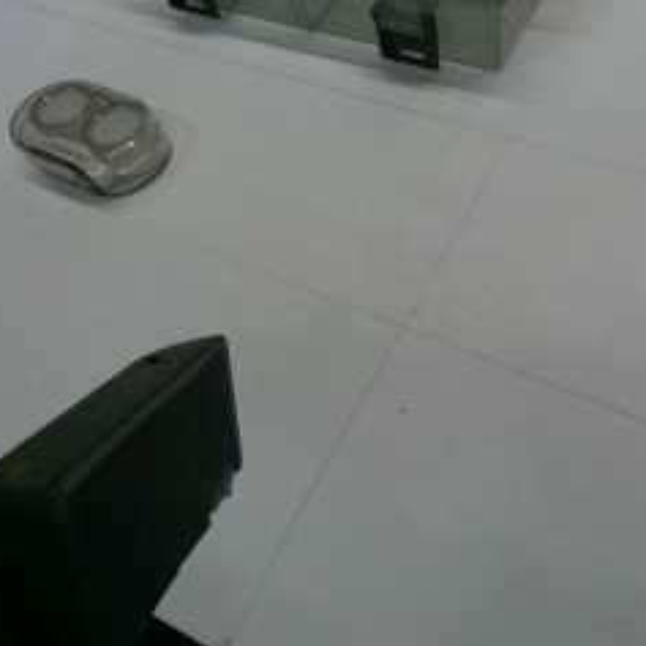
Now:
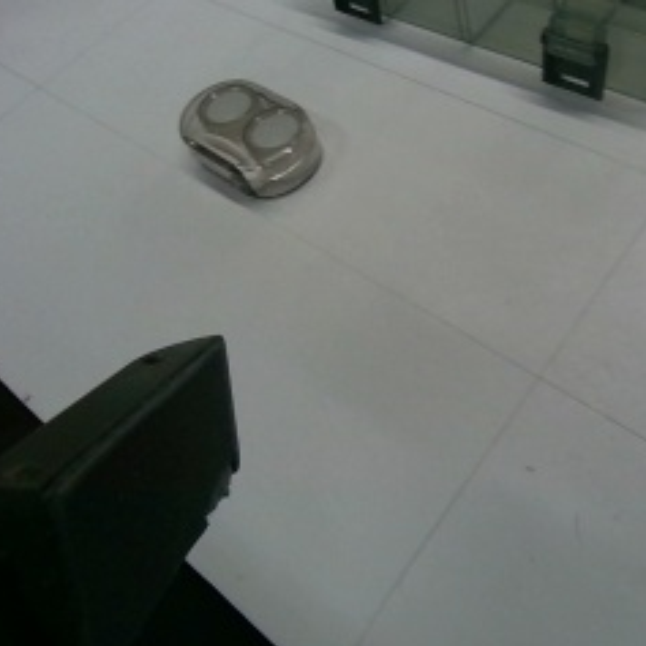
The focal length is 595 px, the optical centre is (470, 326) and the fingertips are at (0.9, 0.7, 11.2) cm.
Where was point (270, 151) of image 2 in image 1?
[112, 146]
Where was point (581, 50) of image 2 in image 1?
[411, 22]
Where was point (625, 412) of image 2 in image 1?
[486, 345]
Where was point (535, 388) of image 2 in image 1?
[400, 337]
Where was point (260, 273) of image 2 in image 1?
[117, 269]
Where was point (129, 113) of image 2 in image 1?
out of view
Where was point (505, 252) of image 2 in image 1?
[361, 217]
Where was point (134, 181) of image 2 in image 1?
out of view
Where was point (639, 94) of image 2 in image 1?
[472, 61]
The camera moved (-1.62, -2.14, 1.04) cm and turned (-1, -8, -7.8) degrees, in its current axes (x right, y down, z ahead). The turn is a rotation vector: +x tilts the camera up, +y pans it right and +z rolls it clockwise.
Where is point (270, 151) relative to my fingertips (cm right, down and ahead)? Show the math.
In image 1: (112, 146)
Lens distortion: small
Without the rotation = (112, 146) rotated by (1, 8, 7.8) degrees = (241, 108)
Parallax in y = 108 − 151 = -43 px
Pixels from centre = 108 − 326 = -218 px
Depth = (focal length × move down − pixels from centre × move ahead) ÷ parallax = (595 × (-2.14) − (-218) × 1.04) ÷ (-43) = (-1273.3 − (-226.72)) ÷ (-43) = -1046.58 ÷ (-43) = 24.3 cm
Right of the camera = (x − centre x) × depth ÷ focal length = (270 − 470) × 24.3 ÷ 595 = -8.2 cm
Down from the camera = (y − centre y) × depth ÷ focal length = (151 − 326) × 24.3 ÷ 595 = -7.1 cm
Offset = (right, down, depth) − fingertips = (-8.2, -7.1, 24.3) − (0.9, 0.7, 11.2) = (-9.1, -7.8, 13.1) cm
Is that point where the fingertips would close? no
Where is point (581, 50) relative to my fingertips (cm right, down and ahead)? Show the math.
In image 1: (411, 22)
Lens distortion: small
Without the rotation = (411, 22) rotated by (1, 8, 7.8) degrees = (537, 9)
Parallax in x = 537 − 581 = -44 px
Pixels from centre = 537 − 470 = 67 px
Depth = (focal length × move right − pixels from centre × move ahead) ÷ parallax = (595 × (-1.62) − 67 × 1.04) ÷ (-44) = (-963.9 − 69.68) ÷ (-44) = -1033.58 ÷ (-44) = 23.5 cm
Right of the camera = (x − centre x) × depth ÷ focal length = (581 − 470) × 23.5 ÷ 595 = 4.4 cm
Down from the camera = (y − centre y) × depth ÷ focal length = (50 − 326) × 23.5 ÷ 595 = -10.9 cm
Offset = (right, down, depth) − fingertips = (4.4, -10.9, 23.5) − (0.9, 0.7, 11.2) = (3.5, -11.6, 12.3) cm
Is that point where the fingertips would close? no
